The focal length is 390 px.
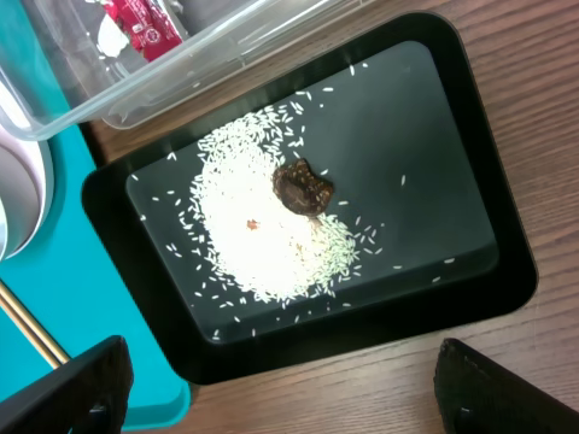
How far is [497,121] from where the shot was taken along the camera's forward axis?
24.8cm

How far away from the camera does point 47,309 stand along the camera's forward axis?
1.234ft

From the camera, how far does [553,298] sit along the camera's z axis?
273mm

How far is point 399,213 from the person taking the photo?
0.28 m

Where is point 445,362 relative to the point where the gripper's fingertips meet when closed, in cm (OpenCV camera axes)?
(3.8, -0.1, -0.5)

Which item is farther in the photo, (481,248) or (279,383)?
(279,383)

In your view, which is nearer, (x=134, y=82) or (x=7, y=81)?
(x=134, y=82)

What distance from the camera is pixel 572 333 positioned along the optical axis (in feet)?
0.91

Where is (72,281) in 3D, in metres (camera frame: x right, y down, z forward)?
(-0.202, 0.060, 0.359)

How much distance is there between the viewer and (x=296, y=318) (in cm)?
32.0

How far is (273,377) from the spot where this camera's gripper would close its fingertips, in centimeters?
27.3

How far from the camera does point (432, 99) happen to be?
25.0 cm

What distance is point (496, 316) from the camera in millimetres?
248

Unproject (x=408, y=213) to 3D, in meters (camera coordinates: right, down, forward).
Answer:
(0.083, -0.002, 0.275)

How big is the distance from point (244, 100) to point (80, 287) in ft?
0.80

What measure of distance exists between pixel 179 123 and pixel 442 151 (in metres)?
0.19

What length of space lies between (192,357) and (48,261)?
165mm

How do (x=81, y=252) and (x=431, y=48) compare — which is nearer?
(x=431, y=48)

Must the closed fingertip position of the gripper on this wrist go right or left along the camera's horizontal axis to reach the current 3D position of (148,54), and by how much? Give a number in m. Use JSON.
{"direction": "left", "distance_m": 0.081}

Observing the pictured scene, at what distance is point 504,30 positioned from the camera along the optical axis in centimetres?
23.2

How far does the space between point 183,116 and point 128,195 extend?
83 mm

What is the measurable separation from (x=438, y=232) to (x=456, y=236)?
0.041 ft

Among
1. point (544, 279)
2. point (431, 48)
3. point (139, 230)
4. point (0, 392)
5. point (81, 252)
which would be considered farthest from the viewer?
point (0, 392)

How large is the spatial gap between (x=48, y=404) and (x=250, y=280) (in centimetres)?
25.5

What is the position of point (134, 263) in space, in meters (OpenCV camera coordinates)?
(-0.124, 0.037, 0.310)

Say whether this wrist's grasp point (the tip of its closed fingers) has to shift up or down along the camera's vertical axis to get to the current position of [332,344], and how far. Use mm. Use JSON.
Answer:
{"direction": "down", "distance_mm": 60}

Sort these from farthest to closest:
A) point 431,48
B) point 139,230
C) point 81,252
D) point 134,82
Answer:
point 81,252 > point 139,230 > point 431,48 > point 134,82
